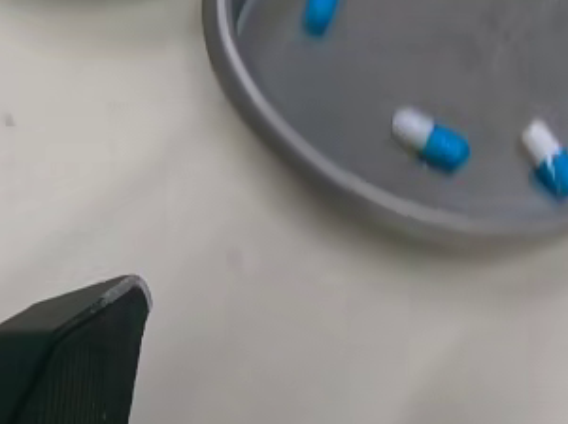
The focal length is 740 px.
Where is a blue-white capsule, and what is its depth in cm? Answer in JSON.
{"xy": [442, 147], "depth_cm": 18.2}
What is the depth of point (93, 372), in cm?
8.1
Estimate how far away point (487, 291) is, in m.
0.175
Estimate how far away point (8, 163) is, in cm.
16.3
